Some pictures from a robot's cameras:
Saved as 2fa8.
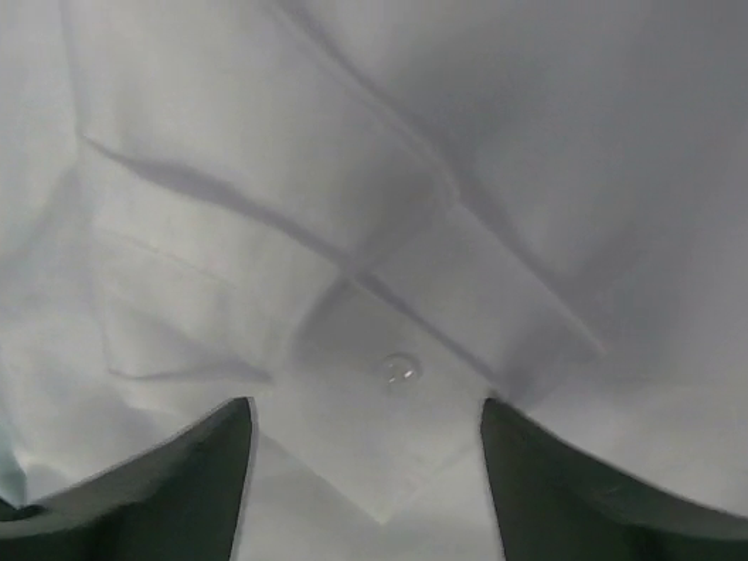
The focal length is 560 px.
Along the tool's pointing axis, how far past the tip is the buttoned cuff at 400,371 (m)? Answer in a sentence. I'd say 0.018 m.
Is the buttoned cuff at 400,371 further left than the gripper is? no
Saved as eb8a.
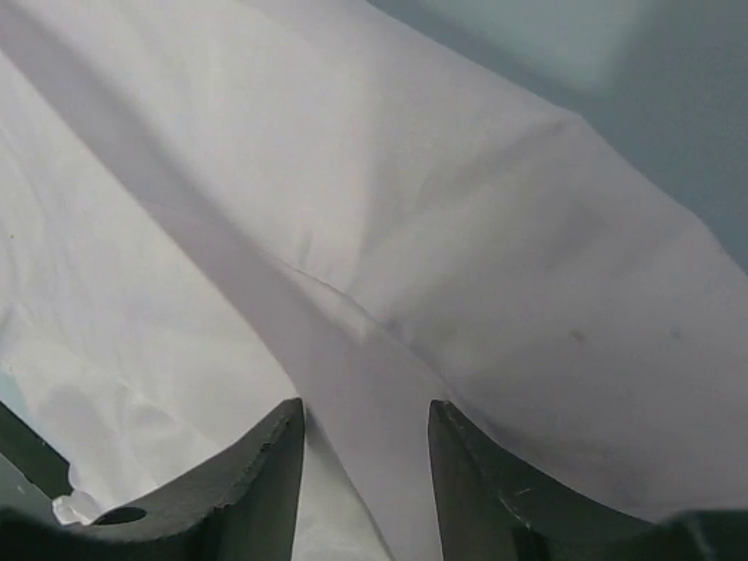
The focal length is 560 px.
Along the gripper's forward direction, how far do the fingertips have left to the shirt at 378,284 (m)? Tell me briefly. 0.023 m along the approach axis.
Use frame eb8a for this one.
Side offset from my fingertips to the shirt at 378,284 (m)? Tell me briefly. Maybe 0.003 m to the right.
